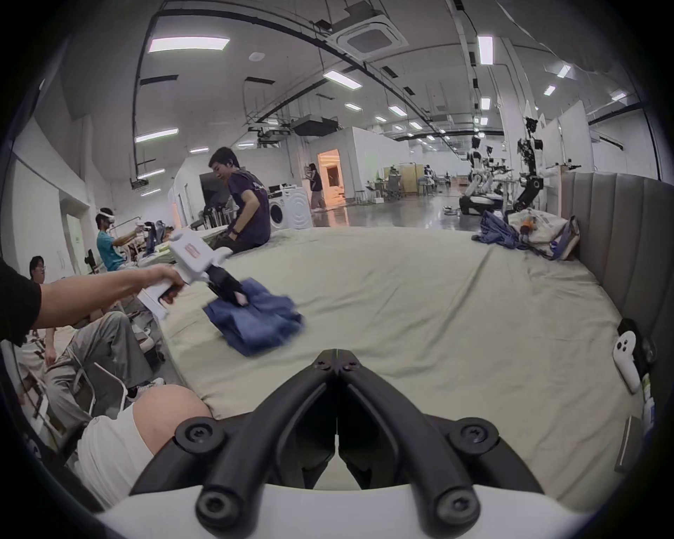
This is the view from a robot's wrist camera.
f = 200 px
[INFO] the surface at <270, 359> depth (from camera): 0.33 m
[INFO] the surface at <218, 279> depth: 0.38 m
[INFO] the surface at <270, 359> → the surface at <380, 193> length: 7.09 m
[INFO] true distance the surface at <184, 382> to the surface at <350, 317>: 0.37 m
[INFO] proximity winner the surface at <380, 193> vs the surface at <376, 278>: the surface at <376, 278>
[INFO] est. distance the surface at <200, 322> to the surface at <218, 279>: 0.19 m
[INFO] measured depth of the surface at <184, 382>: 0.27 m
